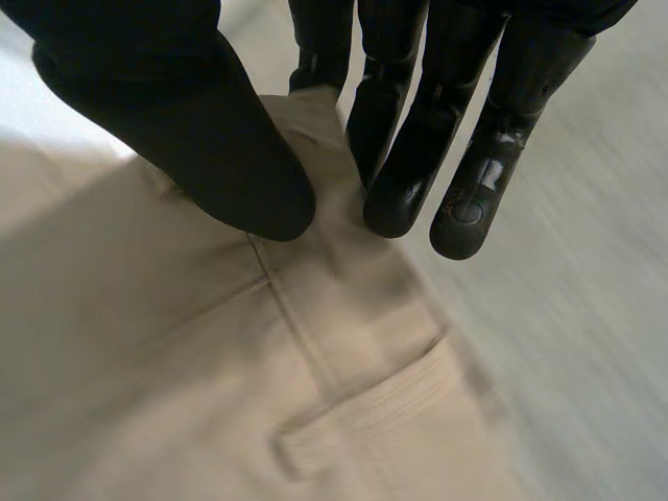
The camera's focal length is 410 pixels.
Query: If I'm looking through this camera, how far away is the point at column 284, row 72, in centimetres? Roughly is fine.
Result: 81 cm from the camera.
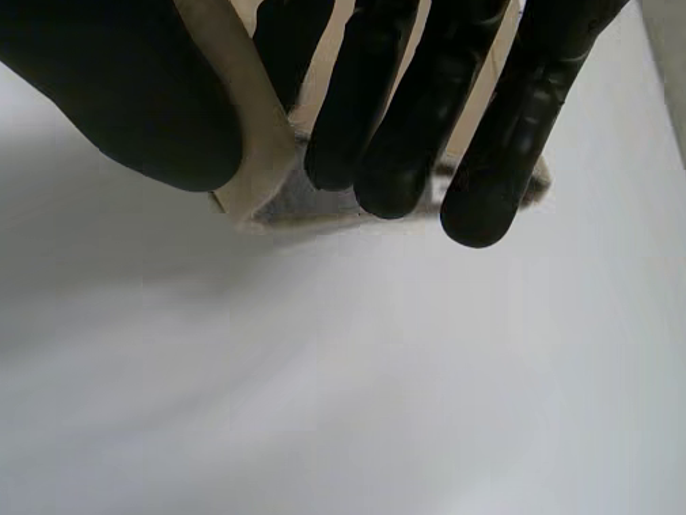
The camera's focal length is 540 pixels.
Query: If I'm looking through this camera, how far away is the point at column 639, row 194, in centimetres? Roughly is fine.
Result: 58 cm from the camera.
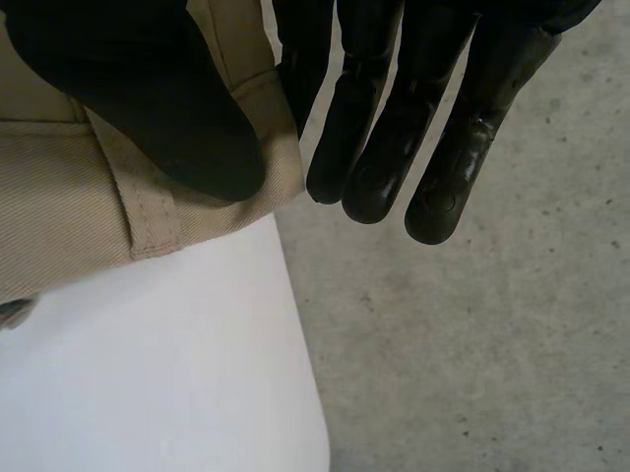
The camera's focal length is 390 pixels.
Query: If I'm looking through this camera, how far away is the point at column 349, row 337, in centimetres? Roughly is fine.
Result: 59 cm from the camera.
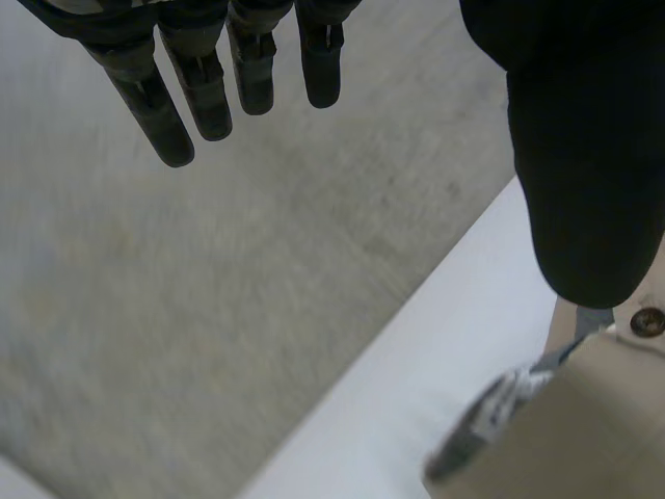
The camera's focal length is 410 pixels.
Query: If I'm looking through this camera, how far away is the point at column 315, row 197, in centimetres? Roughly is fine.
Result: 69 cm from the camera.
